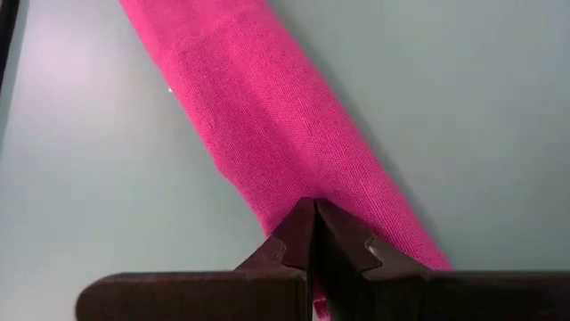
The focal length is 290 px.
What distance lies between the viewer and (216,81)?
0.125 metres

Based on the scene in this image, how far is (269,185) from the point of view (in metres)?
0.115

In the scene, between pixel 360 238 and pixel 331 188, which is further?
pixel 331 188

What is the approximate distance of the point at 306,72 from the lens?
118 millimetres

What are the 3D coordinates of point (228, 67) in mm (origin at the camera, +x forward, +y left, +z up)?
(125, 26, 41)

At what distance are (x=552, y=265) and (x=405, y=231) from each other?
0.148 feet

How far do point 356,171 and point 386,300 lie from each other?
0.061 metres

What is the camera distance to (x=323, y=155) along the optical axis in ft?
0.357

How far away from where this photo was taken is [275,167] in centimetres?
11.5

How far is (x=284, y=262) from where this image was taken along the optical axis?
2.43 inches

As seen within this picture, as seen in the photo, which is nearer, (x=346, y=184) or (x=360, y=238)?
(x=360, y=238)

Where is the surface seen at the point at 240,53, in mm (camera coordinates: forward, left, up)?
(124, 20, 47)

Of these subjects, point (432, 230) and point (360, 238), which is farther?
point (432, 230)

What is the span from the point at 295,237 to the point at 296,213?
0.058 feet

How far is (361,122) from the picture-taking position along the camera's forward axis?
12.3cm

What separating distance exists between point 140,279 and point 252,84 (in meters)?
0.098

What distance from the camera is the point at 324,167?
108mm
